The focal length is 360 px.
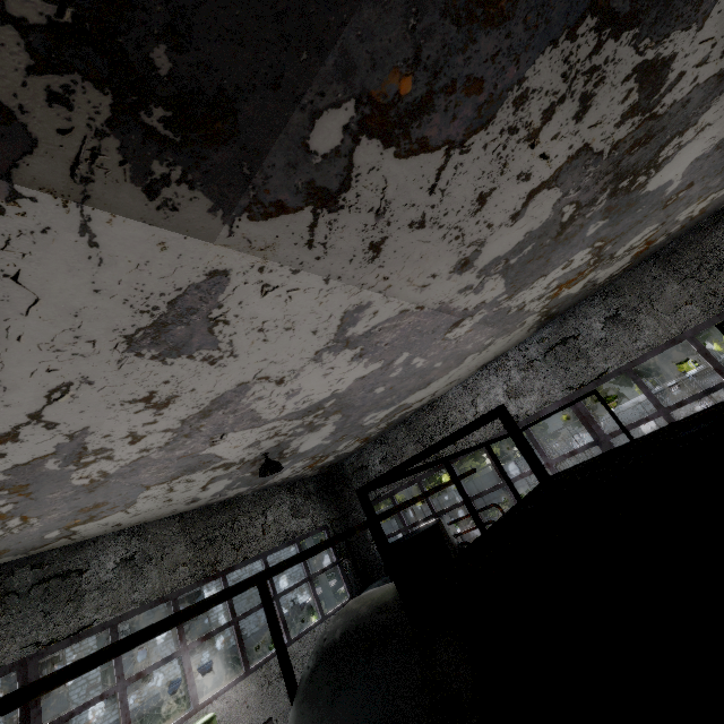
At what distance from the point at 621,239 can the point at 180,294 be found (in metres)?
7.44

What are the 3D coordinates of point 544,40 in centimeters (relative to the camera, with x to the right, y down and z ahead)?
(134, -236, 266)

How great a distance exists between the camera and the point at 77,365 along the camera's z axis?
3467 mm

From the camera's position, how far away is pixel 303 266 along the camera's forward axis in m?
3.63

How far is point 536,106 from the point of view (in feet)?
10.4

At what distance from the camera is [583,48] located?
2854 millimetres

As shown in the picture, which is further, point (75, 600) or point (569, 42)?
point (75, 600)

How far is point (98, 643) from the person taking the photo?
37.1 metres

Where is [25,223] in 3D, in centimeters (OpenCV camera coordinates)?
(-207, -85, 223)

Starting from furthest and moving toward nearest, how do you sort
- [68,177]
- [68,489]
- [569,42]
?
[68,489] > [569,42] > [68,177]

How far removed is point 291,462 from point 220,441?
4071 millimetres

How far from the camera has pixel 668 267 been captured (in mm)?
8062

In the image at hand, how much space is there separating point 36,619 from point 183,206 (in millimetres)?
9341

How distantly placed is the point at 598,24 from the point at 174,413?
597cm

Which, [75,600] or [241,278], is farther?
[75,600]

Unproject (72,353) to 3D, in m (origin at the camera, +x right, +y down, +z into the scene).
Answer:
(-2.64, -0.08, 3.31)

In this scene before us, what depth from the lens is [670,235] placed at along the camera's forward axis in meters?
7.68

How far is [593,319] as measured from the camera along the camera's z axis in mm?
8930

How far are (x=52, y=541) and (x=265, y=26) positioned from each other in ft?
32.1

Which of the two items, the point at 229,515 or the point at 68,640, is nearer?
the point at 68,640

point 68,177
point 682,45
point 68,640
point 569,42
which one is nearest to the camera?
point 68,177

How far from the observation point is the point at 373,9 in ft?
6.74

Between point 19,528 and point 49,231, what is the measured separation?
21.7 feet
